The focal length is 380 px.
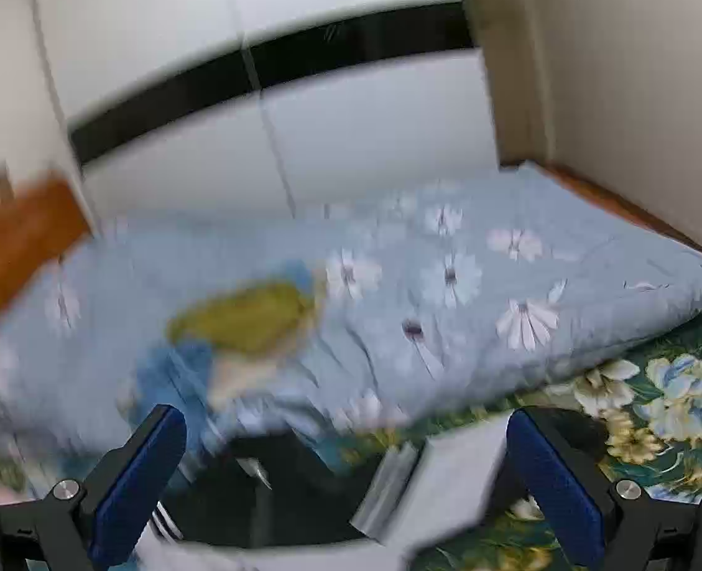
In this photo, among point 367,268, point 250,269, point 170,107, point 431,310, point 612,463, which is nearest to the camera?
point 612,463

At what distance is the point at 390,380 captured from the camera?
0.605 meters

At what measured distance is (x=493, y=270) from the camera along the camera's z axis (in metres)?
0.819

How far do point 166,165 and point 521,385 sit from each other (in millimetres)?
1700

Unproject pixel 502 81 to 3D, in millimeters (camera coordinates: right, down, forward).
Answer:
(1155, -1558, 2455)

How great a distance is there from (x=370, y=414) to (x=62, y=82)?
6.807 feet

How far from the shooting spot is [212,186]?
1.653 meters

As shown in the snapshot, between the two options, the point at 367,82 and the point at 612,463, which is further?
the point at 367,82

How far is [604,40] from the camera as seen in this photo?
152.0 centimetres

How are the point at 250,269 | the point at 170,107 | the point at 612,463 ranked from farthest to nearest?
the point at 170,107 > the point at 250,269 > the point at 612,463

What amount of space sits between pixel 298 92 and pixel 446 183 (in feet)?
2.409

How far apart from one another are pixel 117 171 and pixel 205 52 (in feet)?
2.361

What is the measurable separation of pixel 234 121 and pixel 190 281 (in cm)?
76.9

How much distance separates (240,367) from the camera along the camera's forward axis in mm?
681

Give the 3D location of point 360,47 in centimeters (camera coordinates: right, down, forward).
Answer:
(4.5, -100.5, 139.2)

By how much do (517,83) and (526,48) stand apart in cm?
31.5

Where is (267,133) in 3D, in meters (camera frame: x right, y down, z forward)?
(-0.361, -0.668, 1.557)

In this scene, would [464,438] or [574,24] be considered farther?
[574,24]

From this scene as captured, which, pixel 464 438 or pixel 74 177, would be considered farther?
pixel 74 177

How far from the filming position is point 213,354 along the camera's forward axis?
0.697 metres

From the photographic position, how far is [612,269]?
65.3 centimetres

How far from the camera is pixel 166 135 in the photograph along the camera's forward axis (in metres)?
1.523

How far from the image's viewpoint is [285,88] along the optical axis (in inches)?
57.69
